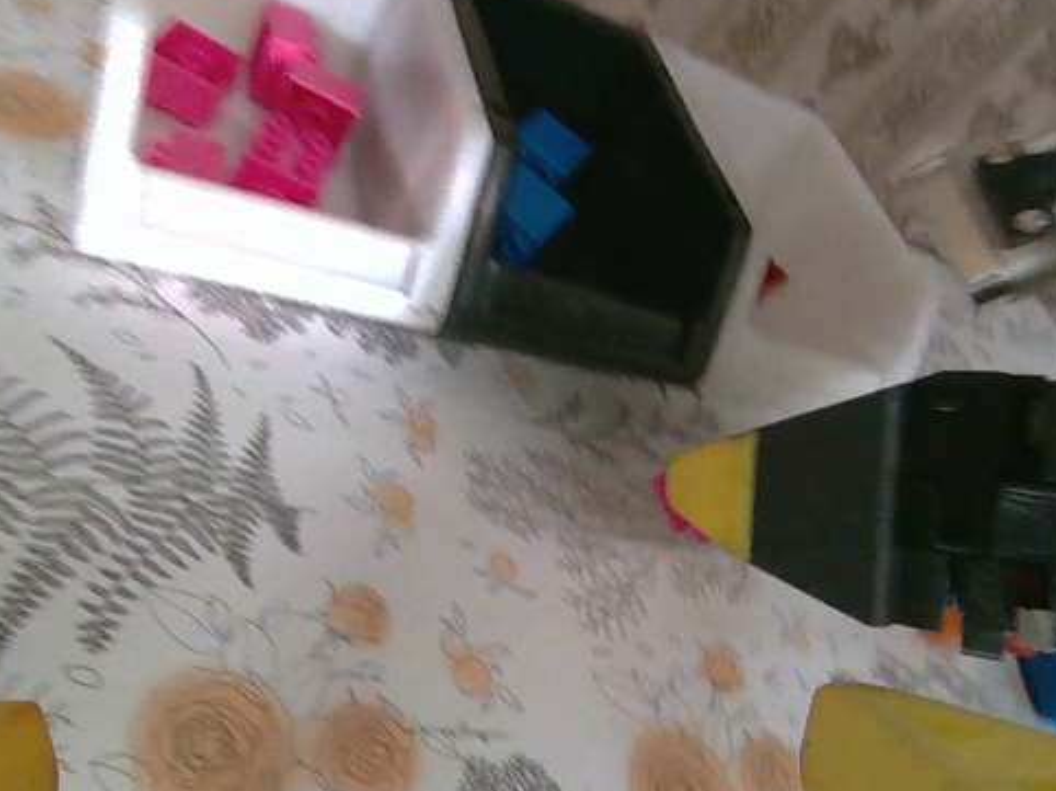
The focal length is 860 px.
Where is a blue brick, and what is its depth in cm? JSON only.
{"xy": [551, 147], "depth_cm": 39.7}
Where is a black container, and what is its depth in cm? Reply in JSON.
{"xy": [610, 270], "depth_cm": 39.4}
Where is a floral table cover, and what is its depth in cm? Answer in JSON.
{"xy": [386, 669], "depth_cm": 24.3}
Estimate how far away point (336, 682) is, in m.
0.23
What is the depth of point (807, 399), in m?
0.38
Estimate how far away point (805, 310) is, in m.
0.44
